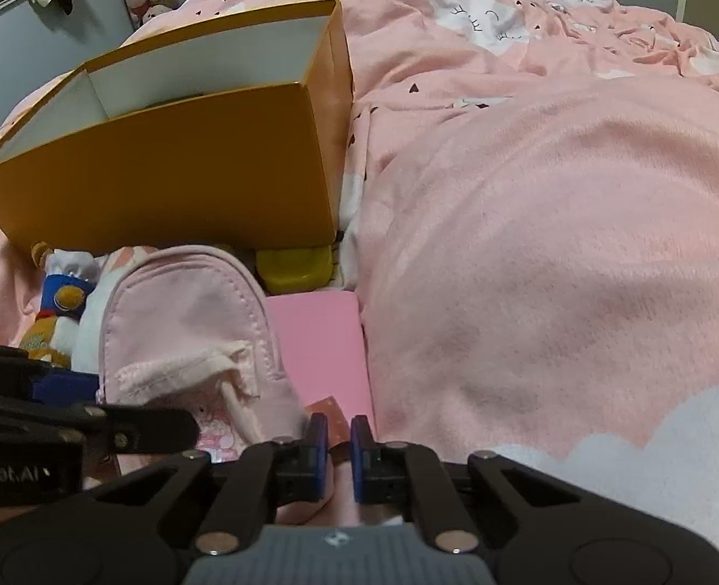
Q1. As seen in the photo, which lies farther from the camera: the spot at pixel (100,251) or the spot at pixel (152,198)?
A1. The spot at pixel (100,251).

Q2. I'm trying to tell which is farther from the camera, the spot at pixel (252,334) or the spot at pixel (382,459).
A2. The spot at pixel (252,334).

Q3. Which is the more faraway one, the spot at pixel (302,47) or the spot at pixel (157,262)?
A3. The spot at pixel (302,47).

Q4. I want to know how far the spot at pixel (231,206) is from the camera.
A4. ~24.2 cm.

